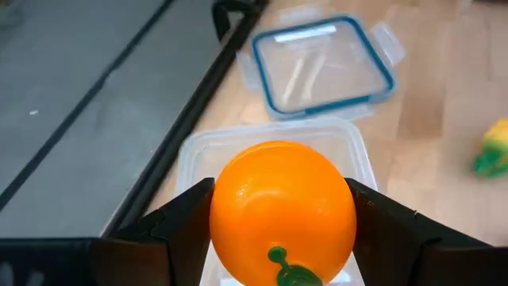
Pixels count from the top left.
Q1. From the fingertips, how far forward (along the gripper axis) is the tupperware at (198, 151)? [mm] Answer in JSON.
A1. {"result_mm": 142}

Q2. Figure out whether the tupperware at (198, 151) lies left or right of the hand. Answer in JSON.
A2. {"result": "left"}

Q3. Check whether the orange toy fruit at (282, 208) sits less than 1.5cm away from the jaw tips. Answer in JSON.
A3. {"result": false}

